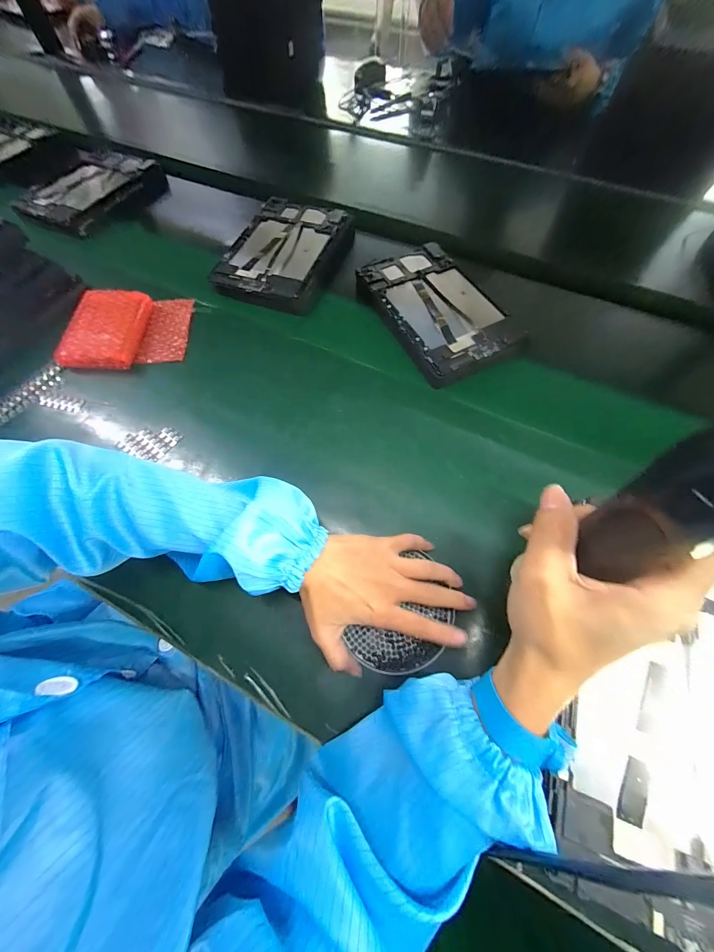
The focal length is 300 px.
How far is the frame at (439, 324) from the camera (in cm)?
44.6
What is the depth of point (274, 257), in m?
0.49
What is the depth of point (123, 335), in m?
0.41
